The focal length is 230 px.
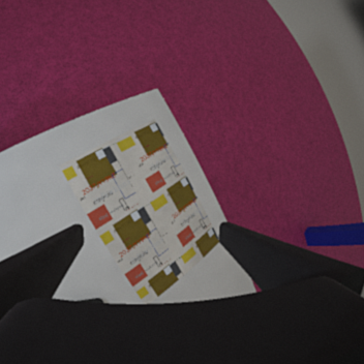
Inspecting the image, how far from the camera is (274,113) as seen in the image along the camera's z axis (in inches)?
90.25

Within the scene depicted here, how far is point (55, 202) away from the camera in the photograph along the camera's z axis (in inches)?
12.81

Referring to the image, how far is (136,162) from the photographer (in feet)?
1.362

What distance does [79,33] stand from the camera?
1.216m

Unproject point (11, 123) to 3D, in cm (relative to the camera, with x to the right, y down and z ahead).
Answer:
(-87.4, -29.9, 94.3)

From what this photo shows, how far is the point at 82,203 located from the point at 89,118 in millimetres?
151

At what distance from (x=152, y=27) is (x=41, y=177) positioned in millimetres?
1762

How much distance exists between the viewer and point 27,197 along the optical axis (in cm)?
30.1

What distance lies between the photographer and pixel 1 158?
0.924 feet

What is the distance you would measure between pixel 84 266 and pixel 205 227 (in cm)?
25.4

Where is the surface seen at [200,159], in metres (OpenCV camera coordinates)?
(0.126, -0.151, 1.595)

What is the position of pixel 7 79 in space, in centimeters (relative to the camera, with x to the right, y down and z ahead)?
(-95.3, -57.7, 93.7)

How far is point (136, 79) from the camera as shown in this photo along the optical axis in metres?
1.407

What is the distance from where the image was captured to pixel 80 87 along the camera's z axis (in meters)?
1.185

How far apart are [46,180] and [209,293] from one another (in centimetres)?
39.9

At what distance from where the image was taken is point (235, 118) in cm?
188.8

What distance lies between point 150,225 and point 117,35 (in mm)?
1528
